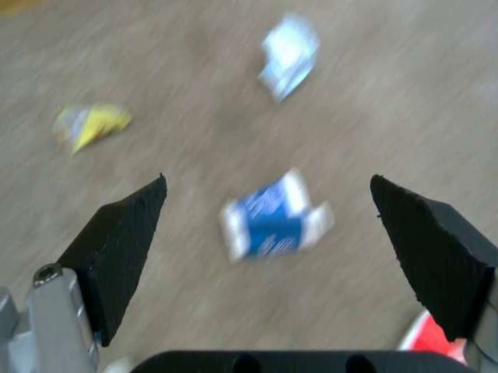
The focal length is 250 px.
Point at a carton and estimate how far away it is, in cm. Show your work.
Pixel: (275, 220)
Opposite edges: (226, 246), (310, 202)
Span in pixels = sqrt((310 - 226)**2 + (246 - 202)**2) = 95 px
Physical span ~ 12.9 cm
Distance = focal length * physical span / span in pixels = 250 * 12.9 / 95 = 33.9 cm
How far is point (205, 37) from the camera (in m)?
0.477
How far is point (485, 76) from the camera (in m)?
0.440
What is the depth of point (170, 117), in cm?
41.6
